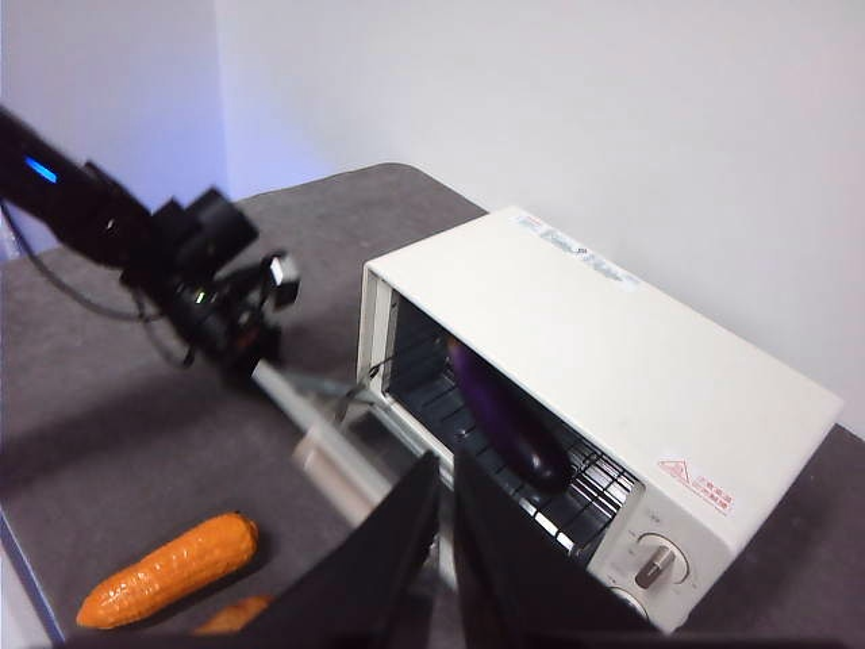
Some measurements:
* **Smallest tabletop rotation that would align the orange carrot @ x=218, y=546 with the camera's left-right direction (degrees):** 37
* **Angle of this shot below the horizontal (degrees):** 40
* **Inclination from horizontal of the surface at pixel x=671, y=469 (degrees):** 1
